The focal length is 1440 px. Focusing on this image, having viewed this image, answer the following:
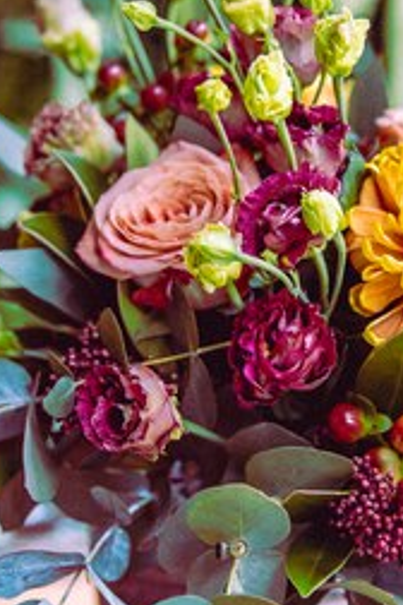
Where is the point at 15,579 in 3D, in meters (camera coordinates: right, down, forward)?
(-0.09, 0.13, 0.72)

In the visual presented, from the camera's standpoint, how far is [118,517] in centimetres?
76

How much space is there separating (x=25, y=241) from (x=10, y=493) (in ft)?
0.48

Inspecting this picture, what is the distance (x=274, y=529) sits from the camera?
2.22 ft

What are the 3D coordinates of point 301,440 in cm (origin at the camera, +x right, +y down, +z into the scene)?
(5, 7, 73)

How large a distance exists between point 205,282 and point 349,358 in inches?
4.5

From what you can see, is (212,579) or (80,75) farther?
(80,75)

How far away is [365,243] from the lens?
27.4 inches

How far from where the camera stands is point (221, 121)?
0.77 meters

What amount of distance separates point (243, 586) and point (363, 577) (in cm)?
9

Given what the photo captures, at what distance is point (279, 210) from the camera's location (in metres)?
0.69

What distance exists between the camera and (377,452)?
70cm

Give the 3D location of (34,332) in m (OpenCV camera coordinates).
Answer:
(-0.10, 0.02, 0.84)

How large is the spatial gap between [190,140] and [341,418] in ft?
0.59

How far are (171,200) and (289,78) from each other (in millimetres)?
90

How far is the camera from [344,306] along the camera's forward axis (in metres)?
0.75

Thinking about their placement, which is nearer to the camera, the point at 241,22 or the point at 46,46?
the point at 241,22

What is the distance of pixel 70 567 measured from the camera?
0.73 meters

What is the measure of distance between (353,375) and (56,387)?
0.51ft

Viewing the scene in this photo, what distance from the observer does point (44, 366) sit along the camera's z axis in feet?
2.63
